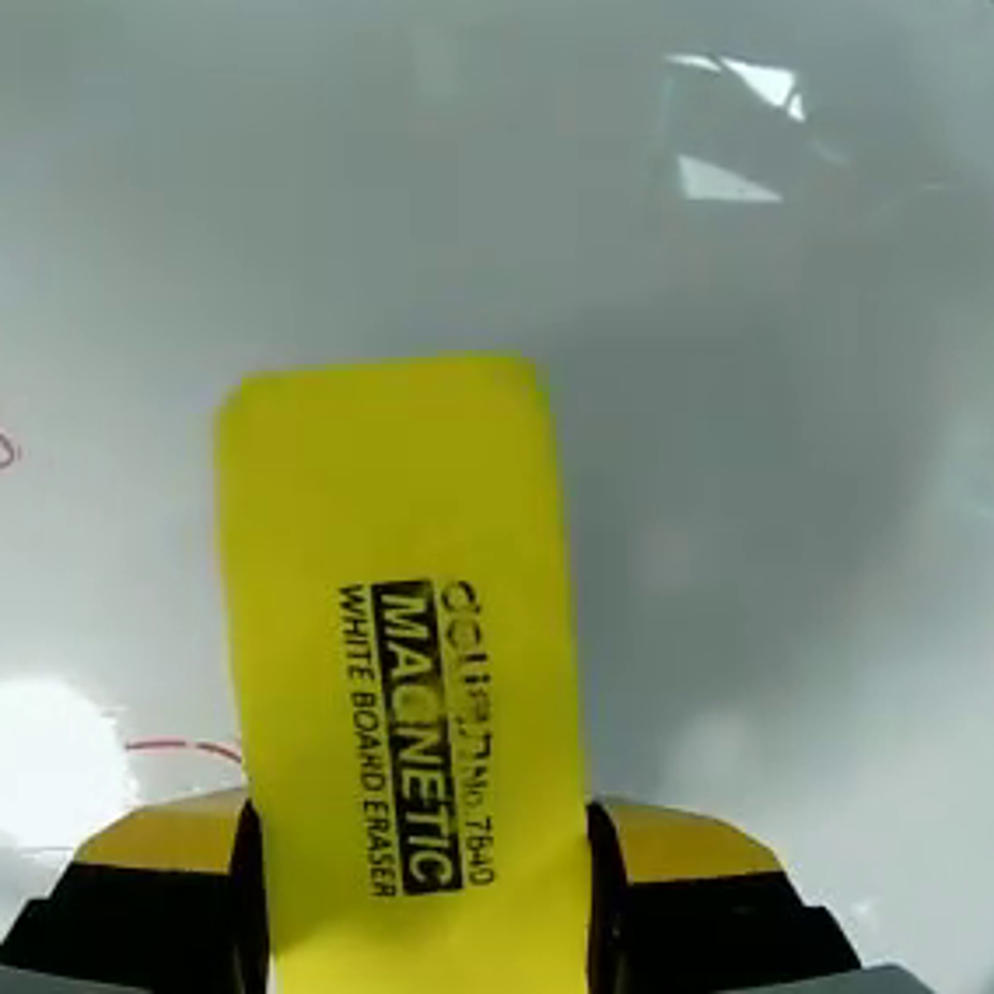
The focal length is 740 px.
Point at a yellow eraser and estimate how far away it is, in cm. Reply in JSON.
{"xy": [390, 519], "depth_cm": 9.7}
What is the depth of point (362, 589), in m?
0.10
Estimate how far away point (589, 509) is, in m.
0.15
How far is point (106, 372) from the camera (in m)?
0.15
